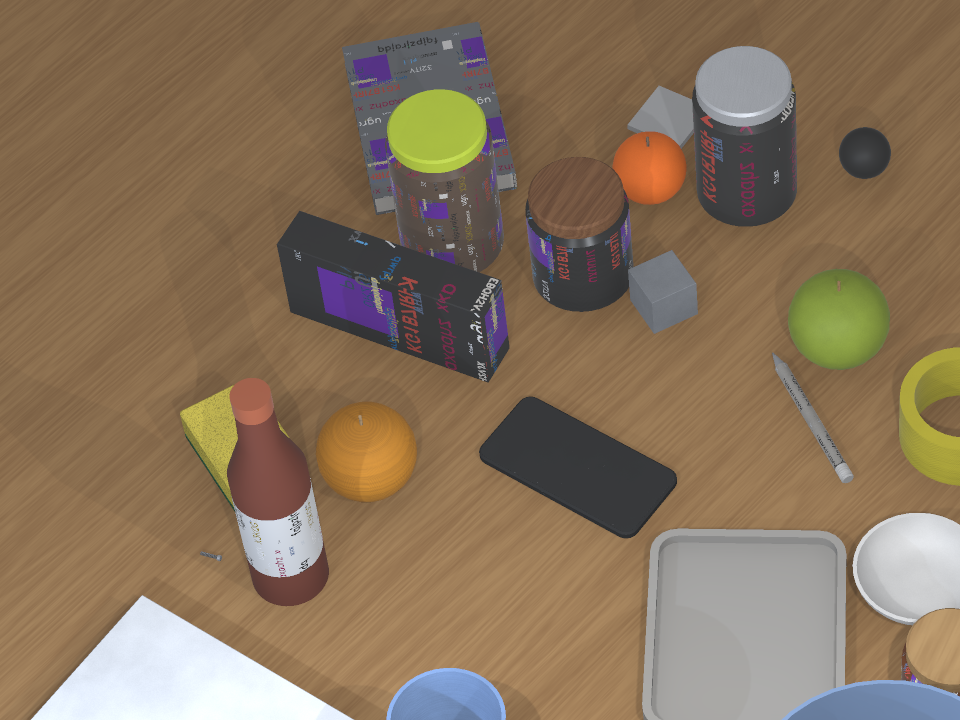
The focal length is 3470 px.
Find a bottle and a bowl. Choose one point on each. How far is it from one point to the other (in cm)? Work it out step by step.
Bottle: pixel (274, 502), depth: about 255.0 cm
Bowl: pixel (909, 566), depth: about 262.8 cm
Difference in the image plane: about 48.0 cm
Depth difference = 262.8 - 255.0 = 7.8 cm
Total distance = sqrt(difference in the image plane^2 + depth difference^2) = sqrt(48.0^2 + 7.8^2) = 48.6 cm
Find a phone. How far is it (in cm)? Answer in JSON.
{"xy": [578, 467], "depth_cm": 270.5}
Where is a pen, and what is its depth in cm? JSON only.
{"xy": [813, 420], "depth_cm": 271.1}
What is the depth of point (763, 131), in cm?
275.2
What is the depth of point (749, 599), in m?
2.623
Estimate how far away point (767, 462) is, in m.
2.703
